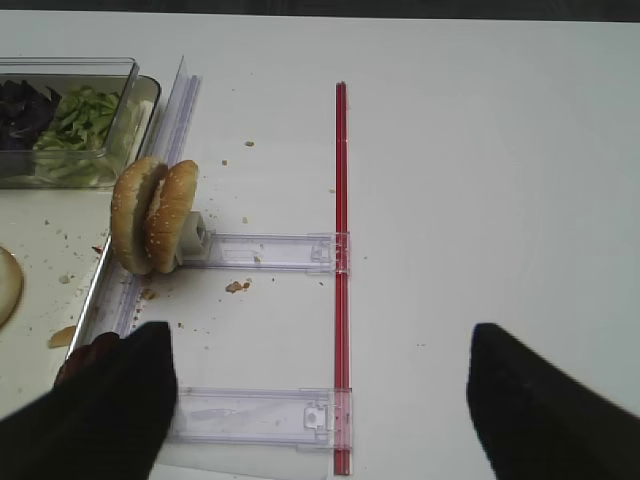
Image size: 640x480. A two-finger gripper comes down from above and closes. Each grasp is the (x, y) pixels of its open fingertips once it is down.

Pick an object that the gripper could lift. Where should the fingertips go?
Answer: [[108, 209], [210, 218]]

